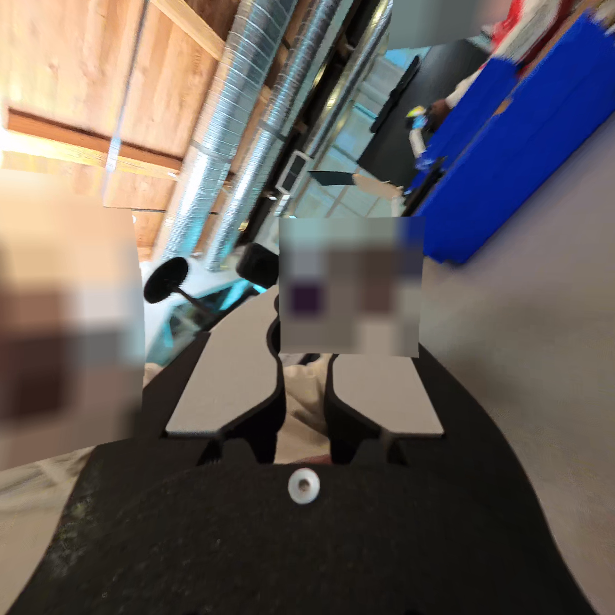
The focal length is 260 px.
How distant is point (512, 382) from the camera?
0.166m

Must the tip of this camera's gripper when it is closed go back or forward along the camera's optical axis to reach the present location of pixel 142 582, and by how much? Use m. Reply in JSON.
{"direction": "back", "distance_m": 0.105}

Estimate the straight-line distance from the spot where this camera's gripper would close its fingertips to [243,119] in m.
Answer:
3.316

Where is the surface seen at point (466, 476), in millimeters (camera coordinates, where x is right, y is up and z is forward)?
(34, -36, 54)

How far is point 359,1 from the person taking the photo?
3472 millimetres

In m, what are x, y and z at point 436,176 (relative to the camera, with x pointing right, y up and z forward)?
(0.359, 0.365, 0.719)

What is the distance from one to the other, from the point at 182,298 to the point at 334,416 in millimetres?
4270

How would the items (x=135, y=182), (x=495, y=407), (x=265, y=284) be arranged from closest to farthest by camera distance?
(x=495, y=407) → (x=265, y=284) → (x=135, y=182)

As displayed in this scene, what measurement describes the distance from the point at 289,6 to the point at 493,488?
3509 mm

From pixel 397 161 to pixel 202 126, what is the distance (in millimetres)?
2472

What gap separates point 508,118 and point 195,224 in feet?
11.358

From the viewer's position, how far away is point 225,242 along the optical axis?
3.996 m

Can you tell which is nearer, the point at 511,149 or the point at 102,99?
the point at 511,149

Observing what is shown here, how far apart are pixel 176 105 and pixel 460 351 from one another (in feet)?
11.918

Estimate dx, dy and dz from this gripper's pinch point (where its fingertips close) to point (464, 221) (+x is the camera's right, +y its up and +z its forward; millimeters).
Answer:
(228, 115, 230)

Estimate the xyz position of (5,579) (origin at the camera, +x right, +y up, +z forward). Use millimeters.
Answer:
(-215, -193, 183)

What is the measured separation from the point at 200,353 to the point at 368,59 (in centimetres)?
528.5

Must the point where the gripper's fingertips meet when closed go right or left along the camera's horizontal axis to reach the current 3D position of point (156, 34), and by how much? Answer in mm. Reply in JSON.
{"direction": "left", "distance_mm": 1285}

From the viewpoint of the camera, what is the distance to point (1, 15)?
60.06 inches

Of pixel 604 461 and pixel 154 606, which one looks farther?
pixel 604 461

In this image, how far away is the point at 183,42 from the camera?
7.834 feet

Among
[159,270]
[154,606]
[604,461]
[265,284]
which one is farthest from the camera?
[159,270]

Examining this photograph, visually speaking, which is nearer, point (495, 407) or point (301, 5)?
point (495, 407)

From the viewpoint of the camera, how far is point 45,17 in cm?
166.2

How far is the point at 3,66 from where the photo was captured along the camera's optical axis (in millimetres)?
1651

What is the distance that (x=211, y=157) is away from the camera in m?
2.737

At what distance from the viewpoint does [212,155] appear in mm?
2727
